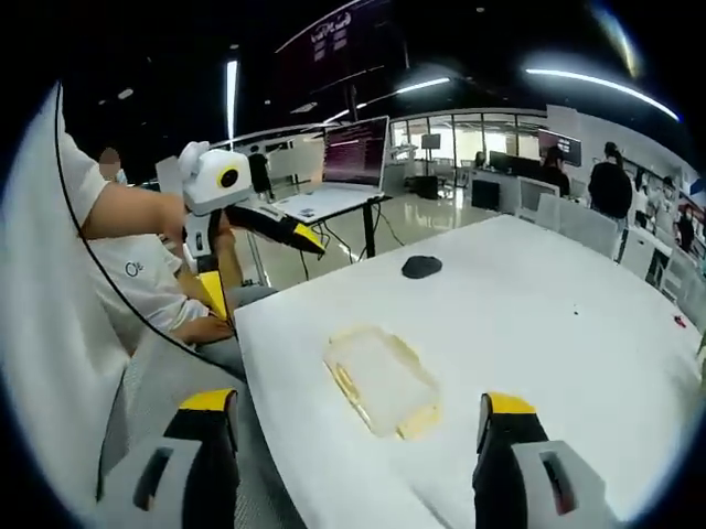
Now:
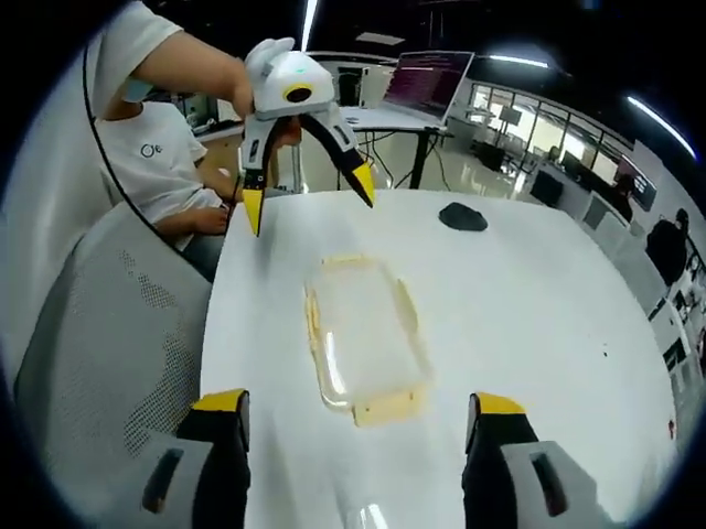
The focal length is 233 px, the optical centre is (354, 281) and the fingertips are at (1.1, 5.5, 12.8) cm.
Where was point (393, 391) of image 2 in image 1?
[419, 409]
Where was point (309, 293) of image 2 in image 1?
[332, 367]
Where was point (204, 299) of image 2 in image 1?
[246, 397]
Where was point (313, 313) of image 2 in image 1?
[345, 379]
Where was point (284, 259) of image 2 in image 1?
[299, 349]
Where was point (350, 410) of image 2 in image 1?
[395, 431]
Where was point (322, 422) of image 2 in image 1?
[379, 446]
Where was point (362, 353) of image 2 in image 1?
[387, 393]
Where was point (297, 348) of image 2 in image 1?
[341, 408]
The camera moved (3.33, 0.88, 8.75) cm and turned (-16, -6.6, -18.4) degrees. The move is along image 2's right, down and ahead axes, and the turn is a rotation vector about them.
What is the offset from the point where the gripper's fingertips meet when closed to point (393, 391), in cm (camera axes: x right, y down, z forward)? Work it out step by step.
Same point in image 1: (419, 409)
Lens distortion: too large to triangulate
Estimated depth ≈ 19.6 cm
Right of the camera ≈ 3.6 cm
Down from the camera ≈ 10.2 cm
From the fingertips = (right, down, depth) − fingertips = (3.6, 10.2, 19.6) − (1.1, 5.5, 12.8) = (2.5, 4.7, 6.8) cm
Between the fingers? no
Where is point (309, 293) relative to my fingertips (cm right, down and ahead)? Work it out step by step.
Same point in image 1: (332, 367)
Lens distortion: too large to triangulate
Estimated depth ≈ 26.9 cm
Right of the camera = (x − centre x) × depth / focal length = (309 − 354) × 26.9 / 233 = -5.2 cm
Down from the camera = (y − centre y) × depth / focal length = (293 − 281) × 26.9 / 233 = 1.4 cm
From the fingertips = (right, down, depth) − fingertips = (-5.2, 1.4, 26.9) − (1.1, 5.5, 12.8) = (-6.3, -4.1, 14.1) cm
Between the fingers? no
